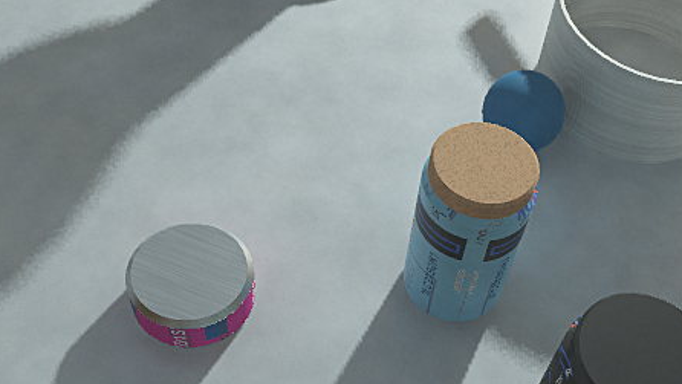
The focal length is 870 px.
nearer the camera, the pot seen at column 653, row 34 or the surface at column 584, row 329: the surface at column 584, row 329
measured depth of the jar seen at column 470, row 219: 52.2 cm
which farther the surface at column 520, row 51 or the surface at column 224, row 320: the surface at column 520, row 51
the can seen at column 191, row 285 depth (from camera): 58.7 cm
